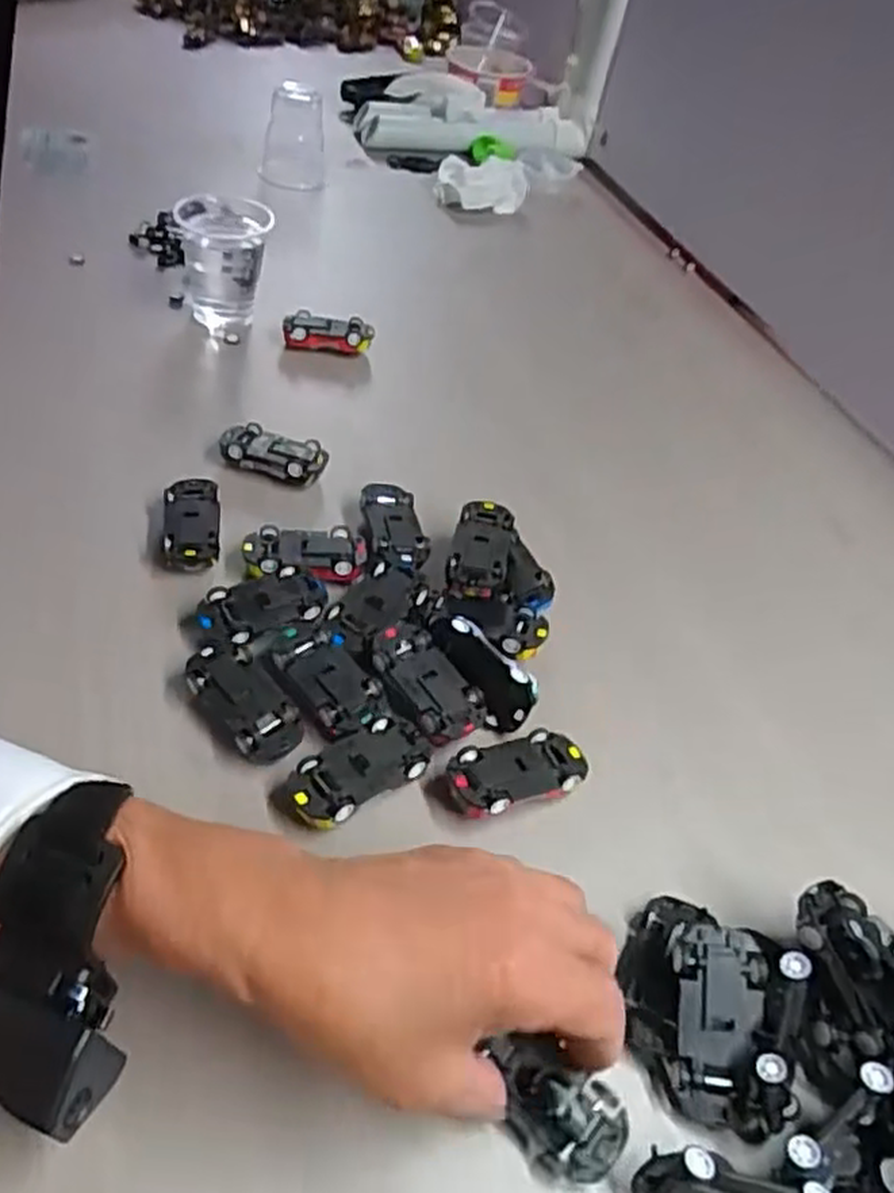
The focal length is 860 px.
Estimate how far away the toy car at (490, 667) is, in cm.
41.2
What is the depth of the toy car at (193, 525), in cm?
46.7
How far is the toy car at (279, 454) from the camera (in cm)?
51.4
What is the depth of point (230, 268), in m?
0.59
